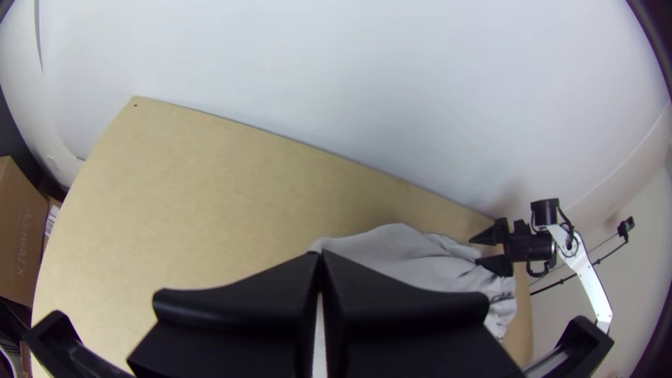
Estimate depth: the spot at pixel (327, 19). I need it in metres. about 0.265 m
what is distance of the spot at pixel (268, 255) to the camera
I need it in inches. about 12.4 in
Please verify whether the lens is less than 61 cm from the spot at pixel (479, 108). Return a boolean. true
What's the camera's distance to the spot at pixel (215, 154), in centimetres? about 35.9 cm
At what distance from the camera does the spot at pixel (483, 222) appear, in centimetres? about 58.9 cm
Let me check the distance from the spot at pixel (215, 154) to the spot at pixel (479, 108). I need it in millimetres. about 469 mm
